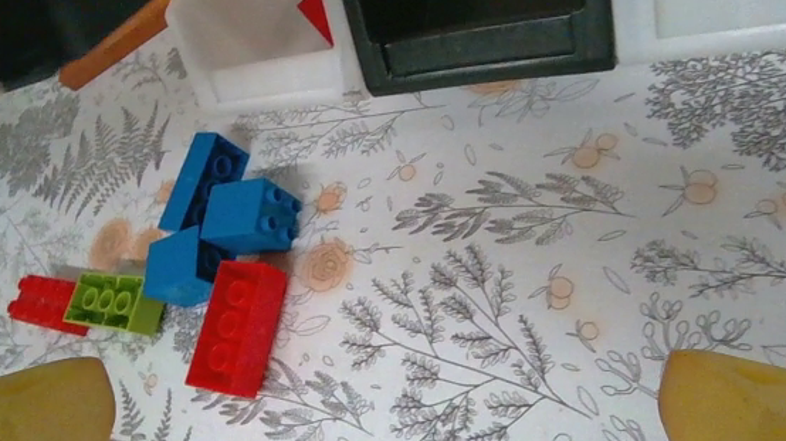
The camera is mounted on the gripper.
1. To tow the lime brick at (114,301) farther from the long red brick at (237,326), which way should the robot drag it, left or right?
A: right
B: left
B
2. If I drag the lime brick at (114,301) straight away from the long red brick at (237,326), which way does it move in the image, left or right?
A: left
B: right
A
